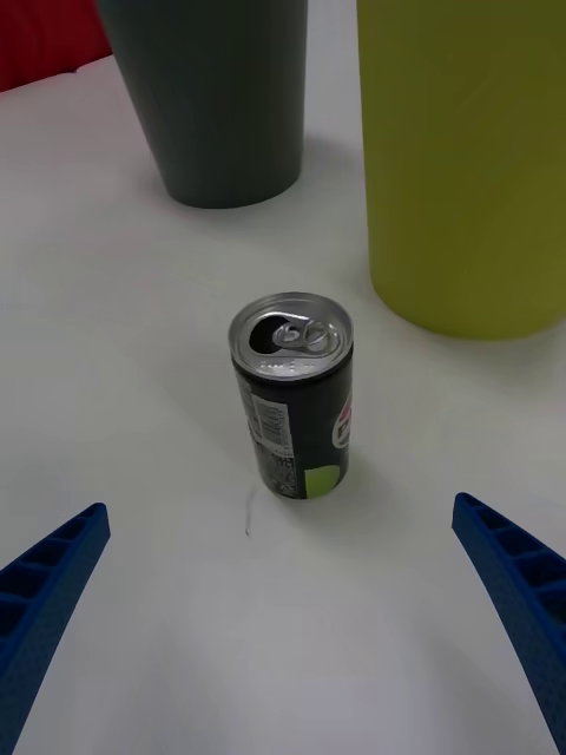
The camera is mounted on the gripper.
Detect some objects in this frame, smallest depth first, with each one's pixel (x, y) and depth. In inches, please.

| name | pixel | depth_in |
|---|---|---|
| black beverage can | [291, 353] | 7.4 |
| yellow-green plastic cup | [464, 102] | 8.2 |
| dark gray plastic cup | [216, 87] | 15.0 |

